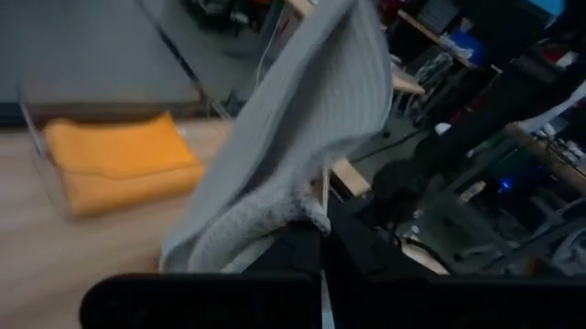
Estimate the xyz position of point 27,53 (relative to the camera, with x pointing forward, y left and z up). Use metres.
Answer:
(1.686, 1.540, 0.654)

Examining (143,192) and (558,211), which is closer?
(143,192)

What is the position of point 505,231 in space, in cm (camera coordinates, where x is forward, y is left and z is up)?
(209.7, -150.8, -46.3)

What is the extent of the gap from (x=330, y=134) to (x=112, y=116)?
0.517 metres

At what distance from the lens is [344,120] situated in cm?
9.6

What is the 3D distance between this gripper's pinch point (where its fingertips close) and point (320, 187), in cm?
1.7

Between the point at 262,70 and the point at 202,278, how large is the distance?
3146mm

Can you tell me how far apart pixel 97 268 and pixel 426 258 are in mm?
627

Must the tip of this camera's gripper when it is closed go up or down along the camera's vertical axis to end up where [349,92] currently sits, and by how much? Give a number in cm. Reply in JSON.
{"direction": "up", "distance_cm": 4.3}

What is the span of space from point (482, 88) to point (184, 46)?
11.052ft

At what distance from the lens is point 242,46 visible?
3171 millimetres

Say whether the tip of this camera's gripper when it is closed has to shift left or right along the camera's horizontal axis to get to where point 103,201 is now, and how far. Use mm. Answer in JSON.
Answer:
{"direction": "left", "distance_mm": 257}

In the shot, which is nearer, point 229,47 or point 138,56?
point 138,56

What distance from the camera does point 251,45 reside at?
329.8cm

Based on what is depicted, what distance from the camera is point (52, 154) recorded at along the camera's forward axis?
38.9 centimetres

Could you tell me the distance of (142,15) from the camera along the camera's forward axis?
2.608 meters

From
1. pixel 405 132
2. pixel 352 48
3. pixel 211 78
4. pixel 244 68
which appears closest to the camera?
pixel 352 48

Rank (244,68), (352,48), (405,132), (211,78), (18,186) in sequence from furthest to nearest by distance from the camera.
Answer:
(405,132), (244,68), (211,78), (18,186), (352,48)

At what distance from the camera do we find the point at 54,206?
36.8cm

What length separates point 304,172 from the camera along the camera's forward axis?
0.100m

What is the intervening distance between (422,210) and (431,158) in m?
2.023

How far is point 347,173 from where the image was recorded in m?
0.772

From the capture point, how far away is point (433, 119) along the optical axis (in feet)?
12.932

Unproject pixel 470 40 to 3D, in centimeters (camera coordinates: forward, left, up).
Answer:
(353.6, -211.2, 152.7)

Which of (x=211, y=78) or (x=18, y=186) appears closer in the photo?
(x=18, y=186)

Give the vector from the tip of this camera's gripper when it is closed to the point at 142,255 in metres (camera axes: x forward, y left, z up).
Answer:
(0.270, 0.207, -0.095)

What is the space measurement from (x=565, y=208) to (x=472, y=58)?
2.272 metres
